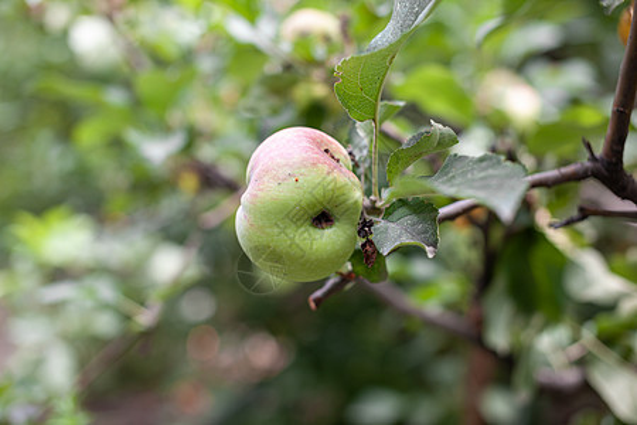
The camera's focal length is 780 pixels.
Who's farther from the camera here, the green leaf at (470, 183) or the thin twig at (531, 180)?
thin twig
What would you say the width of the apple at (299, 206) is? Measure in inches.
2.0
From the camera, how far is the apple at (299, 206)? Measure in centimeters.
32.0
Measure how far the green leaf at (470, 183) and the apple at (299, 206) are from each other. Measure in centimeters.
7.2
